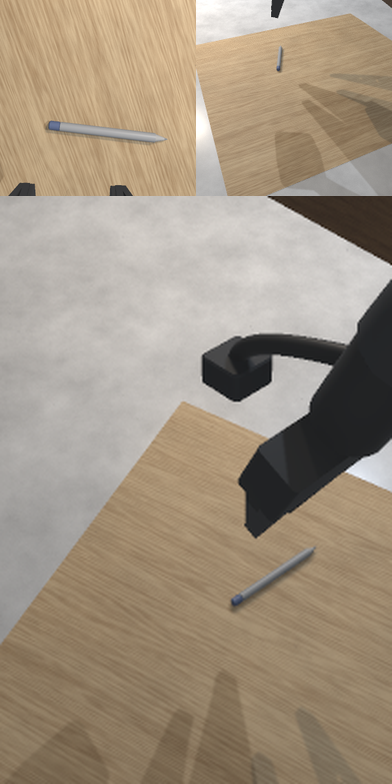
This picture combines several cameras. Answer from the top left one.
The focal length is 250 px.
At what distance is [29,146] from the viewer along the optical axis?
0.216 meters

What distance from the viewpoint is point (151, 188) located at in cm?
22.0

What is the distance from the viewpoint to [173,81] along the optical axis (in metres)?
0.204

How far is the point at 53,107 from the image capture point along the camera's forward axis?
0.687ft

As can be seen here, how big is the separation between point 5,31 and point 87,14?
0.224 feet

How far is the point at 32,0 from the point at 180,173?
18.6cm

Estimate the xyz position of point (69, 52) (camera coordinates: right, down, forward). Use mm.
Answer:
(-23, -37, 201)

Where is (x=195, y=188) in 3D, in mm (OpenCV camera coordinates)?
(82, 76, 219)

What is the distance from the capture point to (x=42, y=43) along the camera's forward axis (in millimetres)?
200

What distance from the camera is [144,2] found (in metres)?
0.194

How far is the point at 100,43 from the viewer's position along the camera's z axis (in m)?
0.200

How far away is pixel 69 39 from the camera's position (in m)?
0.200

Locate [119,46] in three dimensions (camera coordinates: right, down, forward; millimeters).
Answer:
(17, -41, 200)

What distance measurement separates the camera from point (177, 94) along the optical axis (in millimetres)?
206
